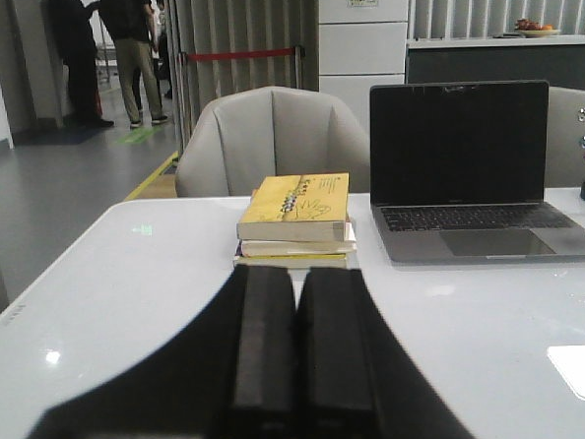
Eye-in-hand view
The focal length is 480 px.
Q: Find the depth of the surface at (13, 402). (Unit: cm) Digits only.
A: 44.5
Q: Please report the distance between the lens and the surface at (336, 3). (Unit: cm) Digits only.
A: 308.6
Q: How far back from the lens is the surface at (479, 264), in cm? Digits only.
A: 65.1
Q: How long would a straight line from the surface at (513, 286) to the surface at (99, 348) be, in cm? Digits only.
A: 47.8
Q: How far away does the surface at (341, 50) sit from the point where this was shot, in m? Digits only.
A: 3.196
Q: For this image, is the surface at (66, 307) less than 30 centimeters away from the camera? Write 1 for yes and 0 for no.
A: 0
